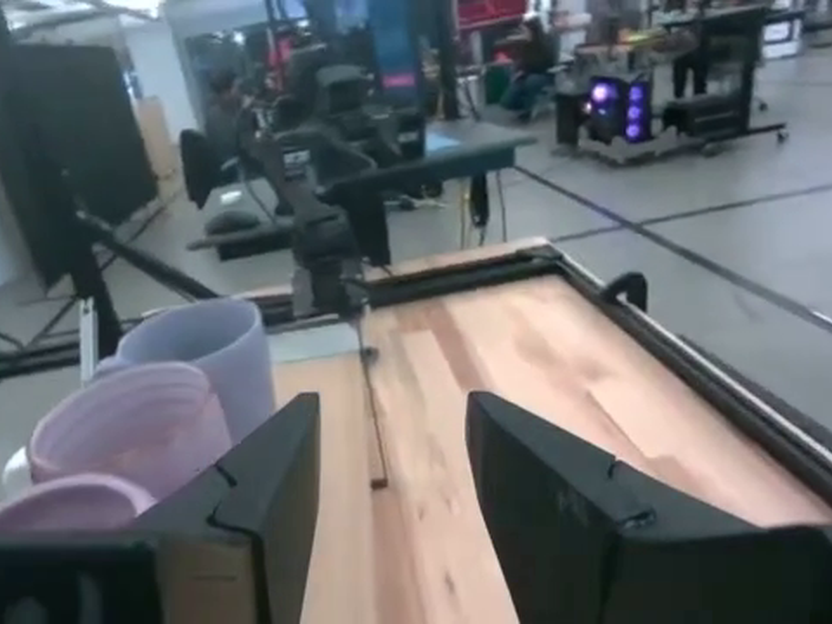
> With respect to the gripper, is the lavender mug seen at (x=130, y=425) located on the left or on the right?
left
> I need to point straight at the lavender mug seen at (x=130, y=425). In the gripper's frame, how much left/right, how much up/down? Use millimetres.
left 119 / down 100
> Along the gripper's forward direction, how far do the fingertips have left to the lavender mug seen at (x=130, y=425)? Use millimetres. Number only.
156
